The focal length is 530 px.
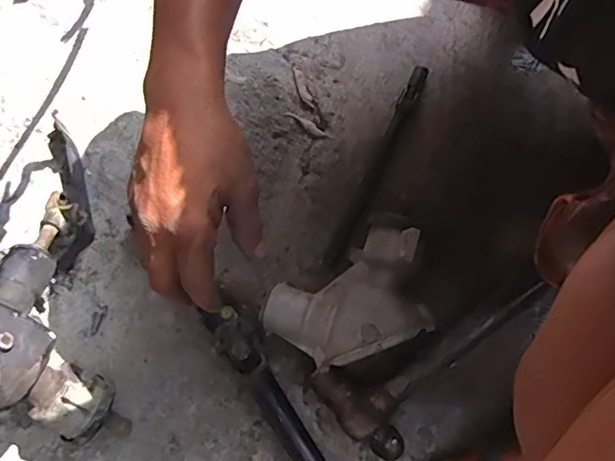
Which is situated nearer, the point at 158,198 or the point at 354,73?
the point at 158,198

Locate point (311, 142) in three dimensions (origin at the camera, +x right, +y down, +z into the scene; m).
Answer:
(0.004, -0.107, 0.635)

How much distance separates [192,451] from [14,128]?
0.43 m

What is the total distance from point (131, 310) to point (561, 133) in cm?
52.4

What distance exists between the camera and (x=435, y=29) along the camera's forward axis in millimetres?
657

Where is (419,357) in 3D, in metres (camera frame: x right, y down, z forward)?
(0.114, 0.131, 0.557)

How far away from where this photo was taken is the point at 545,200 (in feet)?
2.00

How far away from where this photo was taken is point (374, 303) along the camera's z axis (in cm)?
48.8

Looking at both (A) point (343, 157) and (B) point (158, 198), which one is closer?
(B) point (158, 198)

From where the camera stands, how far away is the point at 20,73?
2.053 feet

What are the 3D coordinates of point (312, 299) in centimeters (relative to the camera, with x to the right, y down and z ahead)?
(0.4, 6.7, 52.2)

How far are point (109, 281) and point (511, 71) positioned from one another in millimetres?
532

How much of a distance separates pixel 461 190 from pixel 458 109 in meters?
0.10

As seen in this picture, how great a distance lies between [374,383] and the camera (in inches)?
21.30

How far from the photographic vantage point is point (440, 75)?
25.55 inches

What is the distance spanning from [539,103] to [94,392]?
581 millimetres

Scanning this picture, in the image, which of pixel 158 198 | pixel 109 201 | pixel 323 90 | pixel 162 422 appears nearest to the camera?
pixel 158 198

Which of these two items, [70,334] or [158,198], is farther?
[70,334]

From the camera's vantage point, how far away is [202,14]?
1.074 feet

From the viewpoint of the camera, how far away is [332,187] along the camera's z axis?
24.30 inches

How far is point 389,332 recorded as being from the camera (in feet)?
1.57

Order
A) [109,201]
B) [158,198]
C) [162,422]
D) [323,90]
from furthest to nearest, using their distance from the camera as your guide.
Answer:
1. [323,90]
2. [109,201]
3. [162,422]
4. [158,198]

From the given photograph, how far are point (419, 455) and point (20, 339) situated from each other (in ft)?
1.34
